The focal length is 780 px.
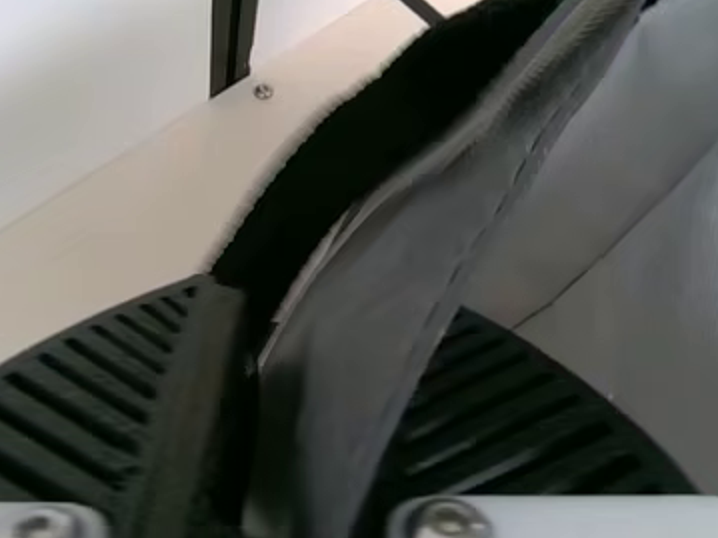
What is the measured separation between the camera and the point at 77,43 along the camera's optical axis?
421 mm

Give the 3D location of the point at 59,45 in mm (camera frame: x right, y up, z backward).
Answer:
(-162, 121, -412)

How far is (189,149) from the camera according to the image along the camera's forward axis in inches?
21.64

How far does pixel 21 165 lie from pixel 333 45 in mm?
261

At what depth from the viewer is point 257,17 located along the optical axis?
53.4cm

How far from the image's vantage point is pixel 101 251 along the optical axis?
1.656ft

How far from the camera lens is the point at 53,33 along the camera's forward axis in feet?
1.32

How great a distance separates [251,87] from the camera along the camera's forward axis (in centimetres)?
58.2

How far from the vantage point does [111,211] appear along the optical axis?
0.52 metres

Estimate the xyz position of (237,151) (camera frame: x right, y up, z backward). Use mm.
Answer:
(-88, 85, -556)

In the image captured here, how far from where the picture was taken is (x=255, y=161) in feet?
1.82

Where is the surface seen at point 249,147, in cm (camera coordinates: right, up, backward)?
(-8.0, 8.8, -55.9)

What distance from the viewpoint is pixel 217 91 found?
57.3 cm
